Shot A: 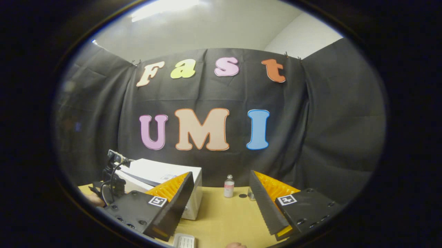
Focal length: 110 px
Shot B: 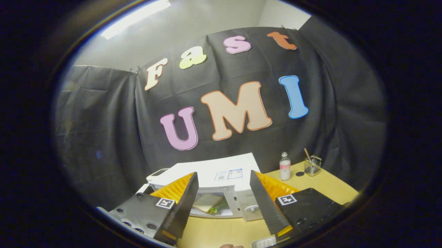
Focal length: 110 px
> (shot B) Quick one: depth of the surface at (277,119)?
60.0 cm
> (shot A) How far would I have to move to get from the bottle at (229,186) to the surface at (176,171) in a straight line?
29.2 cm
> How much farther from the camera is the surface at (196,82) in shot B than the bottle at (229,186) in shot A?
18.1 cm
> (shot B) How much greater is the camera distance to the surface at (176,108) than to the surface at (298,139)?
16.4 cm
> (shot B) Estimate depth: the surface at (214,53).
65.1 cm
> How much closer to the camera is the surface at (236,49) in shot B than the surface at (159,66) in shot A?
13.2 cm
